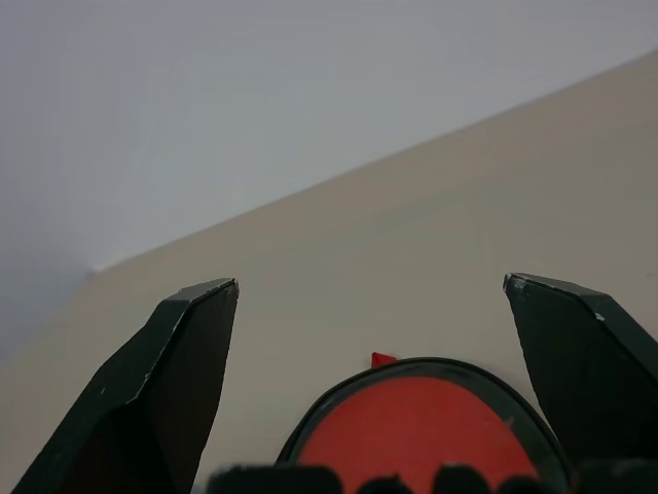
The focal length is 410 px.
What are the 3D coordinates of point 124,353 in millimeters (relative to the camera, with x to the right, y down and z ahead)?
(-32, 17, 65)

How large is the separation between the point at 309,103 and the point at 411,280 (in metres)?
0.34

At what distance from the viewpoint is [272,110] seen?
585 millimetres

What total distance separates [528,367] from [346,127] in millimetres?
535

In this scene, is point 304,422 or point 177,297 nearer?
point 177,297

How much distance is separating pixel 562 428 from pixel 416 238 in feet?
1.02

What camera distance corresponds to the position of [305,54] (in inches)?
21.10

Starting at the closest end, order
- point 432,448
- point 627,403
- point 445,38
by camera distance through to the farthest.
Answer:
point 627,403 → point 432,448 → point 445,38

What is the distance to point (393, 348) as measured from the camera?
284mm

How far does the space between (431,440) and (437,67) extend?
0.47 meters

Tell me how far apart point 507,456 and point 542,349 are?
142 millimetres

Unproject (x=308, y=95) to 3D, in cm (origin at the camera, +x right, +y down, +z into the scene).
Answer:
(-2.1, -21.2, 56.7)

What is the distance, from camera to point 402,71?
53.6 cm

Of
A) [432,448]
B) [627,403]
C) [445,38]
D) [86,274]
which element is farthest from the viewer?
[86,274]

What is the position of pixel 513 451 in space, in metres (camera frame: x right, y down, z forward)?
(0.093, 0.100, 0.196)

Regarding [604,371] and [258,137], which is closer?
[604,371]

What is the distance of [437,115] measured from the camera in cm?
56.4

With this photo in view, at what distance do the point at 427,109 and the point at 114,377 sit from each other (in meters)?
0.57

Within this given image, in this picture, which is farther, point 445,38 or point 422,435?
point 445,38

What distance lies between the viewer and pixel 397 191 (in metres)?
0.49

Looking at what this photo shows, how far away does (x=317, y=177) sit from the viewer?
0.64 metres

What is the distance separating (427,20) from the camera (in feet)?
1.64

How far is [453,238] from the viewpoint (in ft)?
1.18
